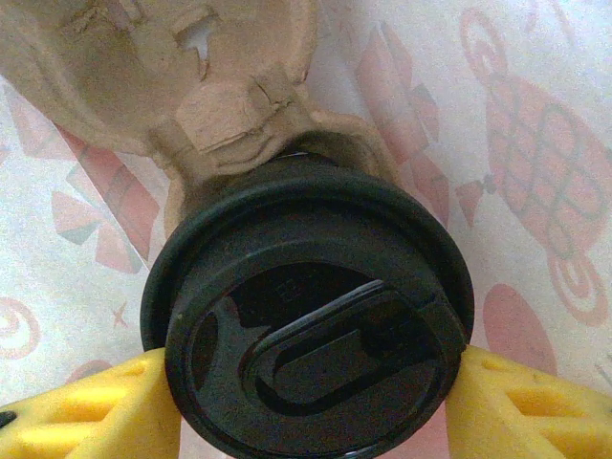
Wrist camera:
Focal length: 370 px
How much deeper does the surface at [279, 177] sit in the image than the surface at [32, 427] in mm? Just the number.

23

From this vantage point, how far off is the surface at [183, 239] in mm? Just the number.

84

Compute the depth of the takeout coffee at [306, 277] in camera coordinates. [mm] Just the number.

77

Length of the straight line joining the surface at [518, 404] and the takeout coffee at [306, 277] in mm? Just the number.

47

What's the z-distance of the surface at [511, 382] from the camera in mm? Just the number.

72

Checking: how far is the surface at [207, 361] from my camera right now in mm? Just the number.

81

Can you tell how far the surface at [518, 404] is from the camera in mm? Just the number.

69

